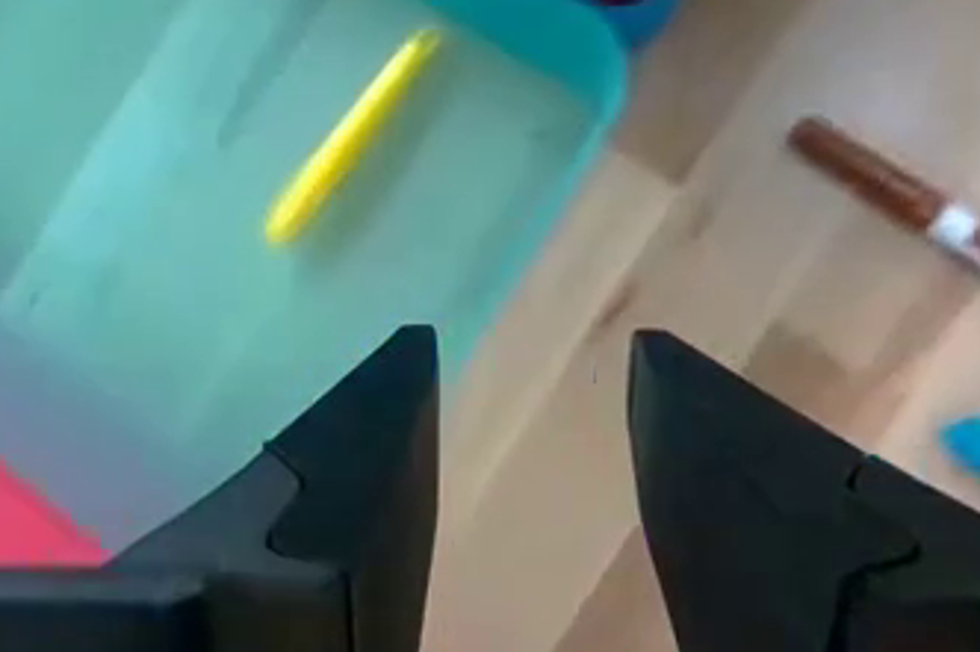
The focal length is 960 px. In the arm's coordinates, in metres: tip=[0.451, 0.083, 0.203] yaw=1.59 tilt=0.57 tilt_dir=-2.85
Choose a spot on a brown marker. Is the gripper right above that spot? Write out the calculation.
Brown marker: pixel (978, 231)
Spot straight below the gripper: (604, 397)
Error right in the image ≈ 0.109 m
Error up in the image ≈ 0.046 m
Image right, in the arm's axes = (cos(yaw), sin(yaw)) = (cos(1.59), sin(1.59)) = (-0.019, 1.000)
Image up, in the arm's axes = (-sin(yaw), cos(yaw)) = (-1.000, -0.019)
Move = error right × image right + error up × image up = 0.109 × (-0.019, 1.000) + 0.046 × (-1.000, -0.019) = (-0.048, 0.108) m
New position = tip + move = (0.451, 0.083) + (-0.048, 0.108) = (0.403, 0.191) m
Length of the move = √((-0.048)² + 0.108²) = 0.118 m
Lined up (within 0.02 m)? 0.118 ≥ 0.02, so no
